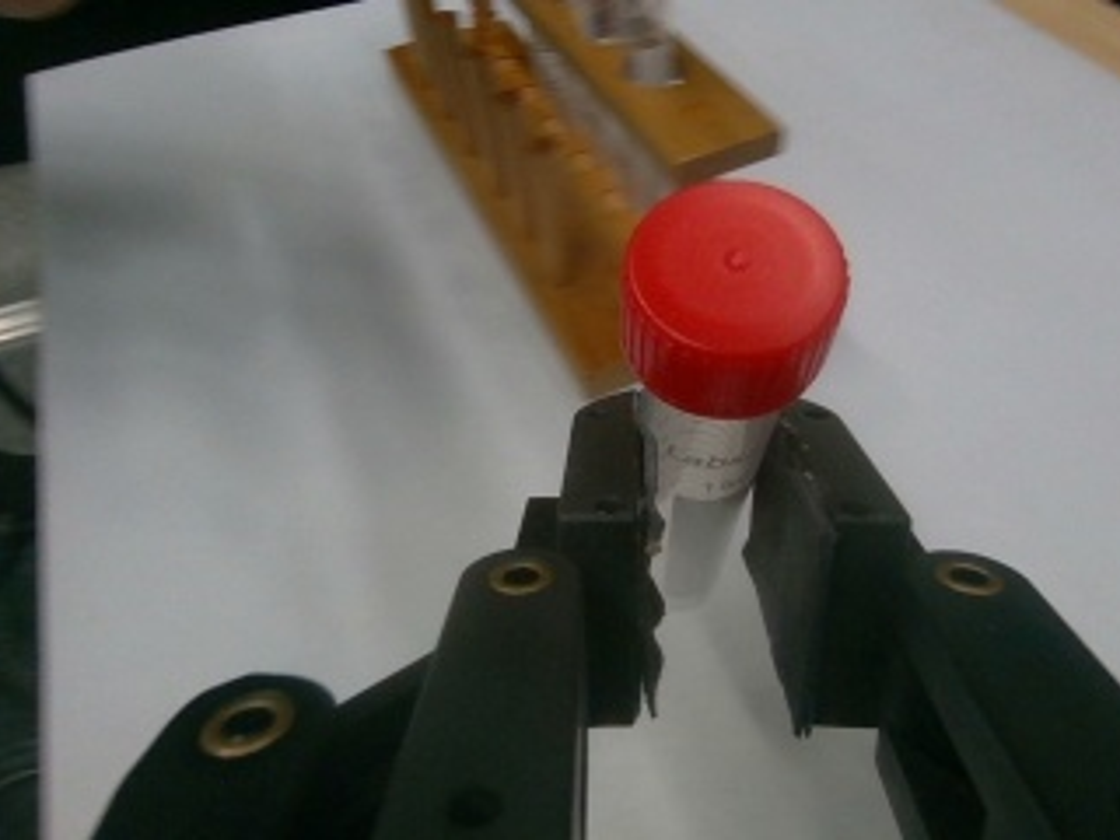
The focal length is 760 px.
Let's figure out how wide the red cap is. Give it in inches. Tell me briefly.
Somewhere near 0.7 inches.

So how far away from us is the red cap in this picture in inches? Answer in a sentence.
Its depth is about 2.3 inches.

